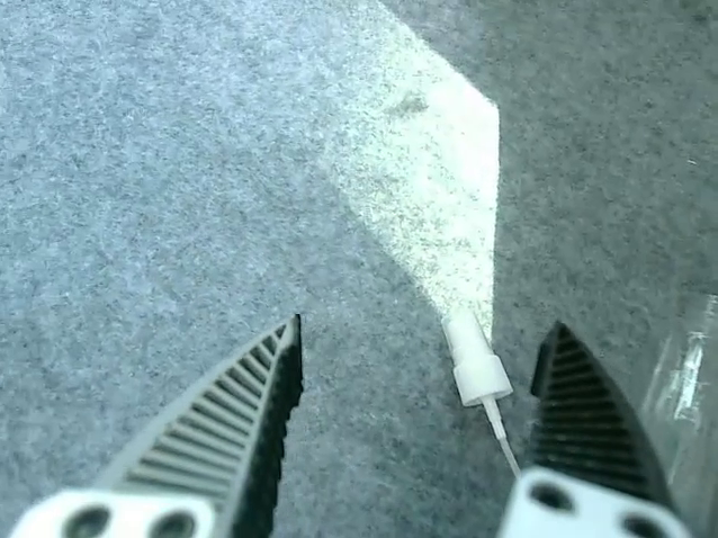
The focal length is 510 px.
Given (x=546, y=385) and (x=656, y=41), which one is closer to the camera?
(x=546, y=385)

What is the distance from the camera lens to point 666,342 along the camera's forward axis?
0.231 metres

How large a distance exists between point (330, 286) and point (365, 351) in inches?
1.31

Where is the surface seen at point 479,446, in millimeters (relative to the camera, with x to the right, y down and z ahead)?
(49, 72, 207)

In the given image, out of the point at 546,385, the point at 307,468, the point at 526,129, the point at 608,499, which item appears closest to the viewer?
the point at 608,499

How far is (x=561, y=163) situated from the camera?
26.3 centimetres

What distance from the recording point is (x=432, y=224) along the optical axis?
0.244m

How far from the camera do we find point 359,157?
0.255 m

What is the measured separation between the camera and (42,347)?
0.686 ft

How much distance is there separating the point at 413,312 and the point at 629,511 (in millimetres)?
156

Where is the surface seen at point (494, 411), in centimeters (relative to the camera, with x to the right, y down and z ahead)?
(5.6, 5.9, 20.9)

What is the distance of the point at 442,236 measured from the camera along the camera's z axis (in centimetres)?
24.1

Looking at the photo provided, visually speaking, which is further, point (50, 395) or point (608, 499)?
point (50, 395)

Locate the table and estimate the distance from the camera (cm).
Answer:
(135,168), 24.3 cm

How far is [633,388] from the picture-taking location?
8.72 inches

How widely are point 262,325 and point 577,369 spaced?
0.142 meters

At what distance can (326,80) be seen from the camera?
272mm

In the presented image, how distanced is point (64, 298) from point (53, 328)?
13mm
